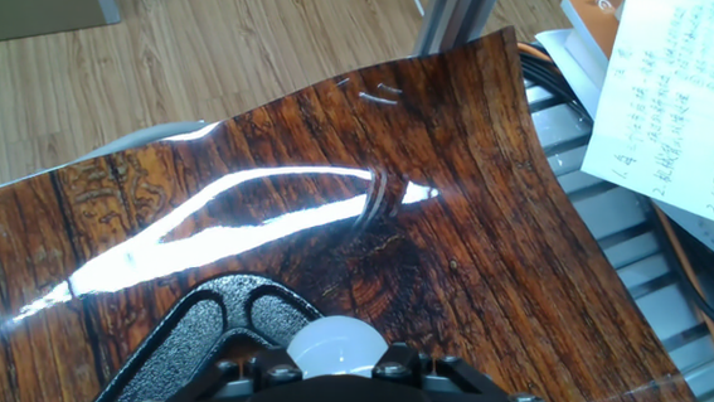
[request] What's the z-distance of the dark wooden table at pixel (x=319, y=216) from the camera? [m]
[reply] About 0.401 metres.
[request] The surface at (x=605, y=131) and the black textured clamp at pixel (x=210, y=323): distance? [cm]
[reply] Close to 27.3 centimetres.
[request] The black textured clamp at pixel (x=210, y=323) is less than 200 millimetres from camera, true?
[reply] No.
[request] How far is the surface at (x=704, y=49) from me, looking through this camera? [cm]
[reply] Approximately 39.2 centimetres.
